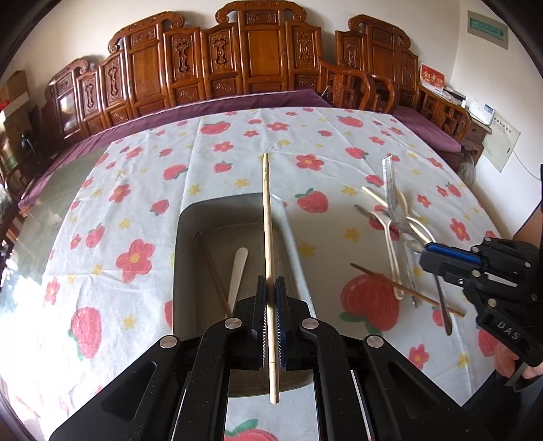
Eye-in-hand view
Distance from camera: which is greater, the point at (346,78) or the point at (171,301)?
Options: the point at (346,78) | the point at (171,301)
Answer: the point at (346,78)
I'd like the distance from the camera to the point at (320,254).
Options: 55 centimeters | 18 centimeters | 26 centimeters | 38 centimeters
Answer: 26 centimeters
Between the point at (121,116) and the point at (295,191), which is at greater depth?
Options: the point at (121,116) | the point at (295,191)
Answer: the point at (121,116)
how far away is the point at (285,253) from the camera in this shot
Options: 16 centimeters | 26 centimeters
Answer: 26 centimeters
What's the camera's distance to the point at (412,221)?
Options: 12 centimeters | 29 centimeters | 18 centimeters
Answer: 29 centimeters
